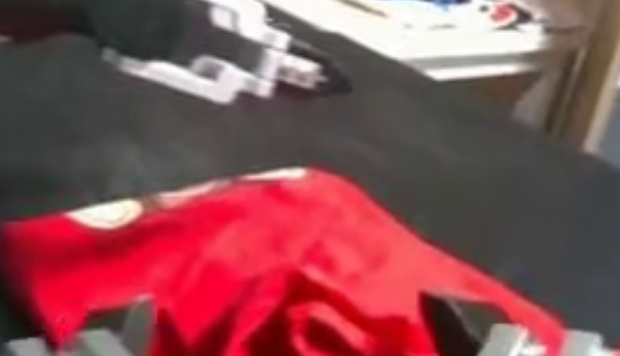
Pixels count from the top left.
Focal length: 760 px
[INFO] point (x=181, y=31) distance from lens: 25.5 centimeters
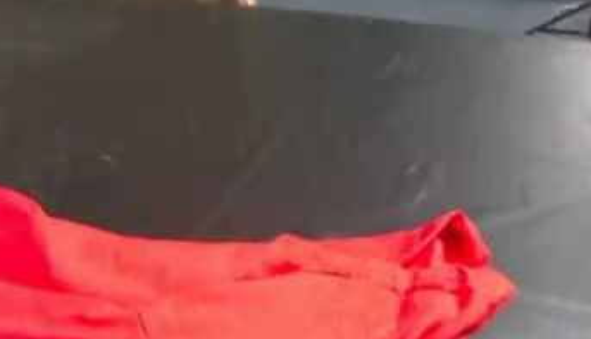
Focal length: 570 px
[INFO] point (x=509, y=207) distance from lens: 34.7 centimeters
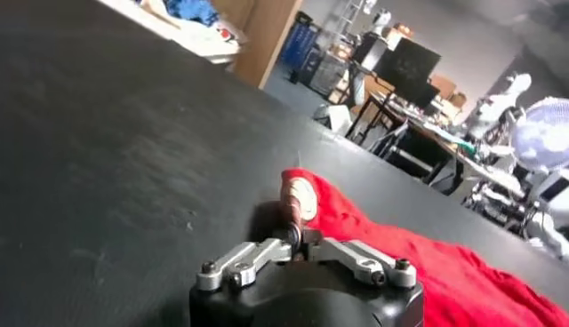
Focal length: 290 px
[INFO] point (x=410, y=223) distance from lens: 40.8 centimeters
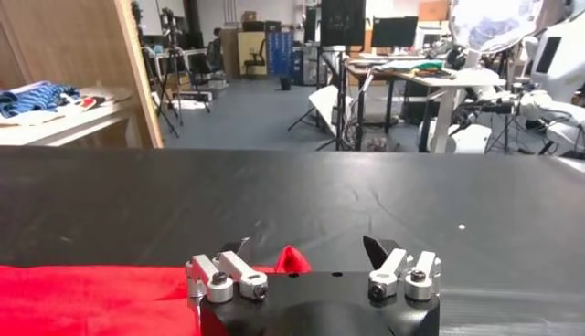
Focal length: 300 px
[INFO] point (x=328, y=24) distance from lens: 205.4 centimeters
